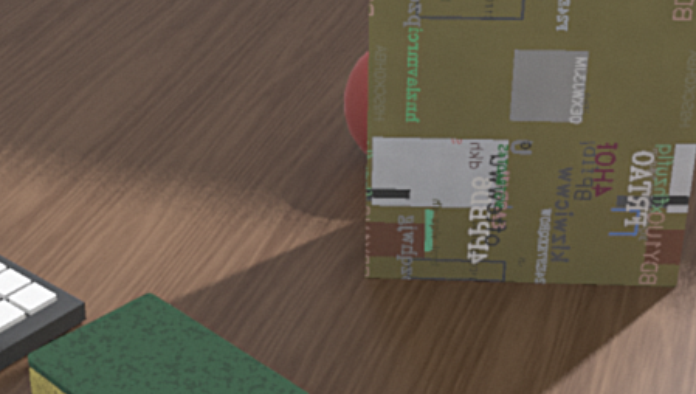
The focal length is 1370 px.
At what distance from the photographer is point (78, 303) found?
0.657m

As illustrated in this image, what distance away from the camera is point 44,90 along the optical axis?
0.886 m

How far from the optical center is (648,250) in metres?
0.686

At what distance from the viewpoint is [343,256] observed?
2.356 feet

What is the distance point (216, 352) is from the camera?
605 millimetres

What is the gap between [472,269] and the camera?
2.281 ft

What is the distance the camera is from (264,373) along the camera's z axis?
0.593m

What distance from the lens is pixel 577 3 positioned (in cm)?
62.1

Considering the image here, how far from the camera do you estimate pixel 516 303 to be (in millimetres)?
684
